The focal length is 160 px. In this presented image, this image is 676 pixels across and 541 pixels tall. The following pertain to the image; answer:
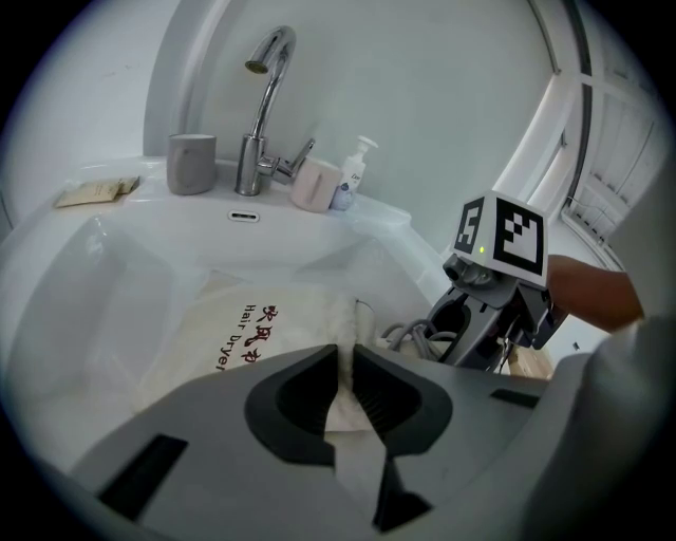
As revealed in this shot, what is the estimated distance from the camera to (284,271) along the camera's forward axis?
340mm

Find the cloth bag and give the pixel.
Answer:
(248, 336)

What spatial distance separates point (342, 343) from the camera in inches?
4.29

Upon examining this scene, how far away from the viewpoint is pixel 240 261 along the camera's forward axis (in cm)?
28.7

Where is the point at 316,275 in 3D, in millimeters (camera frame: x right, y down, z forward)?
(-60, 13, 368)

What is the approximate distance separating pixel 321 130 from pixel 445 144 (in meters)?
0.512

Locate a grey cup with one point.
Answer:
(192, 163)

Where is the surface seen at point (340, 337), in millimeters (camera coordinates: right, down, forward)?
(-1, 51, 113)

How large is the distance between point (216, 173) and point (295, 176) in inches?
6.20

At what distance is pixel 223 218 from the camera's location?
0.234 m

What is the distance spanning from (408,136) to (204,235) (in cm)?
63.8

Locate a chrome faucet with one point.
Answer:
(264, 107)

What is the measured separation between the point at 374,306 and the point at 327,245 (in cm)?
17.3

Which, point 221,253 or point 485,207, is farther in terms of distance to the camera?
point 221,253

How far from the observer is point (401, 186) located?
0.522m

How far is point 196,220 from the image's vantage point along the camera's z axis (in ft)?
0.697

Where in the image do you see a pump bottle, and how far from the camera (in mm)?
[354, 174], 308 mm

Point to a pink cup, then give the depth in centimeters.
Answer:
[314,186], 26.3 centimeters

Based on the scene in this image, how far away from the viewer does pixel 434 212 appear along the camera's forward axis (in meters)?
0.680

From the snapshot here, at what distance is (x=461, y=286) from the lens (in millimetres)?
145

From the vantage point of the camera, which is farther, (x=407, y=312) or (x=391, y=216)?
(x=391, y=216)

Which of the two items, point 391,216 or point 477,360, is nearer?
point 477,360
